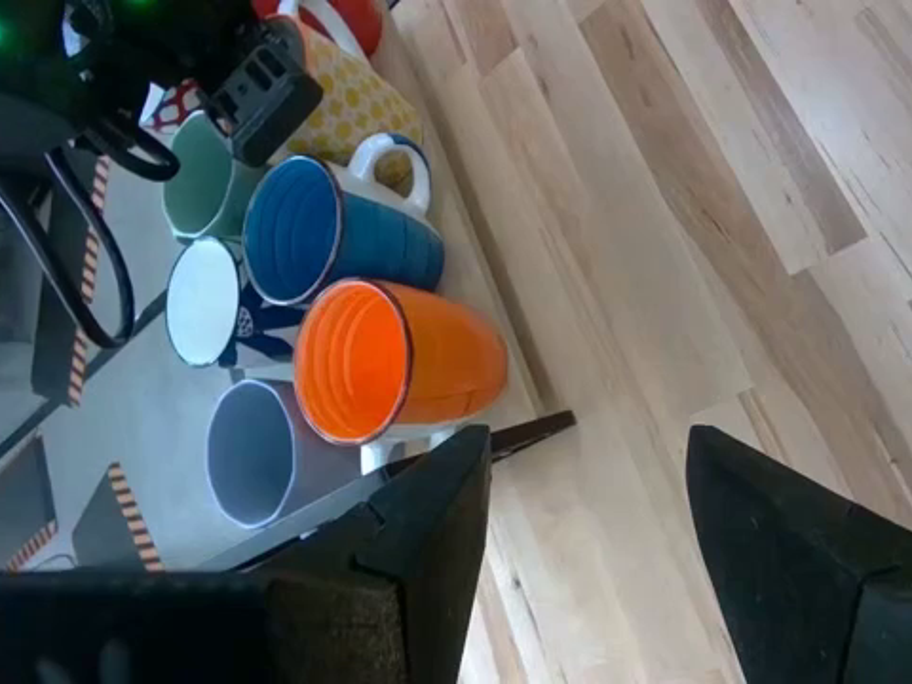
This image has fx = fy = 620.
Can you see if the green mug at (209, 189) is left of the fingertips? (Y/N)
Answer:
Y
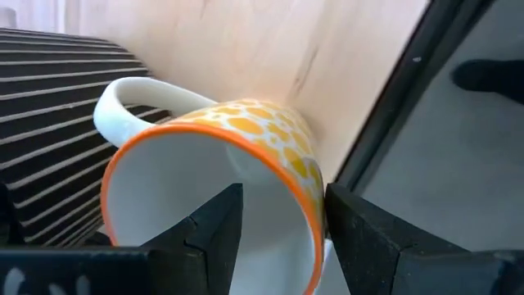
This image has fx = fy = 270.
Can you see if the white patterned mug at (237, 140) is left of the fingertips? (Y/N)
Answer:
Y
